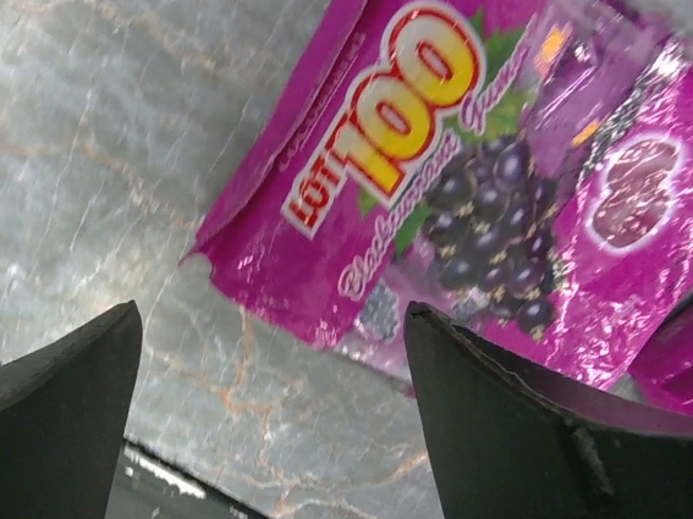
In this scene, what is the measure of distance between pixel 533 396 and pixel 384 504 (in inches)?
8.76

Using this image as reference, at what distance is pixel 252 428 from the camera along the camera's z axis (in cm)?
23.8

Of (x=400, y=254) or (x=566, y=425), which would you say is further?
(x=400, y=254)

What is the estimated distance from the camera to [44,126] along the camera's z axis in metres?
0.168

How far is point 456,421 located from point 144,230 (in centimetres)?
13.4

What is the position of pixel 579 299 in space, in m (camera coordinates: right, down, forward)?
(0.080, 0.014, 0.194)

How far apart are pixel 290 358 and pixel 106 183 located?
4.18 inches

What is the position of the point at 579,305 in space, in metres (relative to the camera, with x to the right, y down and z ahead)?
(0.080, 0.016, 0.195)

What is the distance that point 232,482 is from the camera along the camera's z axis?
247mm

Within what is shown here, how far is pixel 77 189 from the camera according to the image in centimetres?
17.9

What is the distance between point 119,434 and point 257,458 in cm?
13.4

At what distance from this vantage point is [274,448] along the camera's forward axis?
9.71 inches

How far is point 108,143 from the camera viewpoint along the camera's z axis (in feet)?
0.579

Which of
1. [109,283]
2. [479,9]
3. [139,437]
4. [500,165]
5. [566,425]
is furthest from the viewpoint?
[139,437]

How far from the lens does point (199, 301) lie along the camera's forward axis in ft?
0.683

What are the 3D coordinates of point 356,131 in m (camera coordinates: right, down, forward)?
(0.002, -0.035, 0.146)

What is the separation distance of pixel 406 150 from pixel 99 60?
10.6 cm

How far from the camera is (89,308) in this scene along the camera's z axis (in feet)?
0.642

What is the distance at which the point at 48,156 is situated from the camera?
0.172 m

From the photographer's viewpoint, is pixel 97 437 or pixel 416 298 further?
pixel 416 298

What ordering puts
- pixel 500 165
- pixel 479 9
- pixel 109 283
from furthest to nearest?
pixel 109 283 > pixel 500 165 > pixel 479 9

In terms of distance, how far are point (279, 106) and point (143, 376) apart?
0.125m

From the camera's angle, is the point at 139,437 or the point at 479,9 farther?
the point at 139,437
